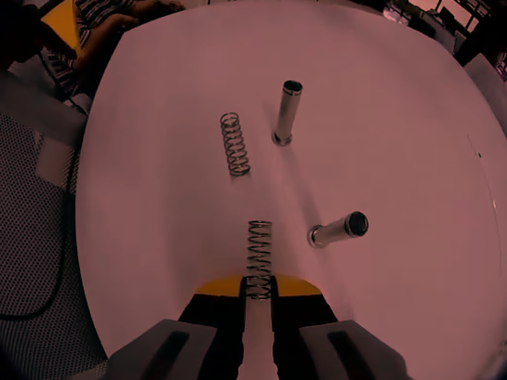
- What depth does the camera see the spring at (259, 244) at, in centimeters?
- about 12.9cm
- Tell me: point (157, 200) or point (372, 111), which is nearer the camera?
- point (157, 200)
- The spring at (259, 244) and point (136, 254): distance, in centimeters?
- about 9.4cm
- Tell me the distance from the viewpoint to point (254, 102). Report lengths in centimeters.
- about 17.1cm
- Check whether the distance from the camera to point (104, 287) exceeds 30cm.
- nope
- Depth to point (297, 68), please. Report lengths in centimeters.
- about 19.2cm
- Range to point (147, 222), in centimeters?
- about 13.3cm
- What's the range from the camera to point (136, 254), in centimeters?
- about 12.5cm
